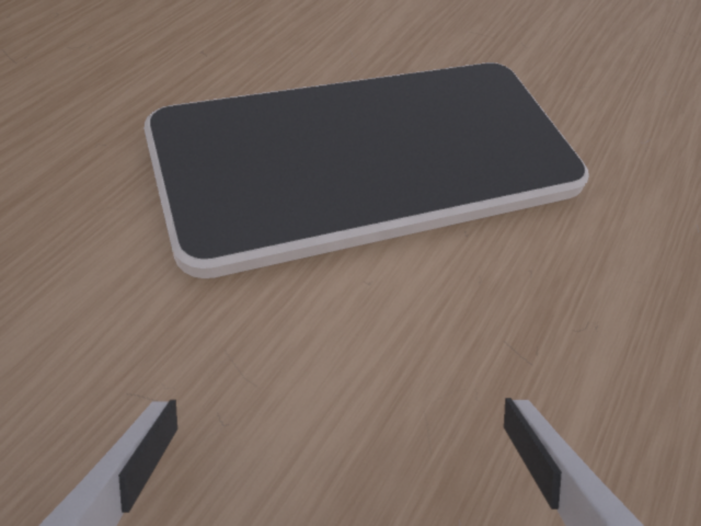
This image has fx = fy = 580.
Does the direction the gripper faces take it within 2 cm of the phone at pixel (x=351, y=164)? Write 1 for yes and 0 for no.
0
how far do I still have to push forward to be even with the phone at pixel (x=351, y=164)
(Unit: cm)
6.6 cm
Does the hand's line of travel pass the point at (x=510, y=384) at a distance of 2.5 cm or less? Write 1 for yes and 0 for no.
0
